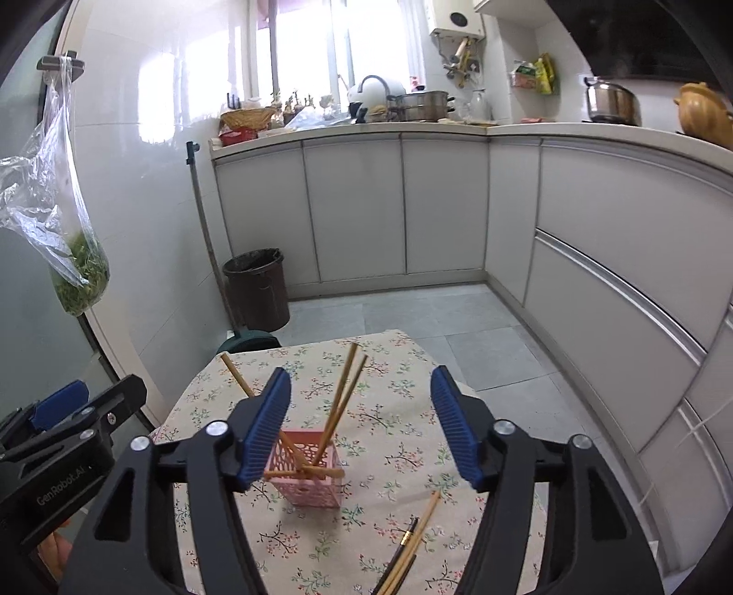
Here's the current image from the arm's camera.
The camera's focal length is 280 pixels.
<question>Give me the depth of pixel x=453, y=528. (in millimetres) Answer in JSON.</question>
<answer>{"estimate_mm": 254}</answer>
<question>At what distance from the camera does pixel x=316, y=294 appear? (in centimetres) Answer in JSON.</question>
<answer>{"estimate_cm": 135.2}</answer>
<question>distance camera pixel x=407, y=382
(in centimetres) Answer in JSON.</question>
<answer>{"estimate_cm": 48.6}</answer>
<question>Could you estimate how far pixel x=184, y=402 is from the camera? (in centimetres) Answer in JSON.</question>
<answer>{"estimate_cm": 47.0}</answer>
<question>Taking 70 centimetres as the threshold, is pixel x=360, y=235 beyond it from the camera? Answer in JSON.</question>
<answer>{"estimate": true}</answer>
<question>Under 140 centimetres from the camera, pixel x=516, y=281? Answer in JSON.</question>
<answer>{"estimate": true}</answer>
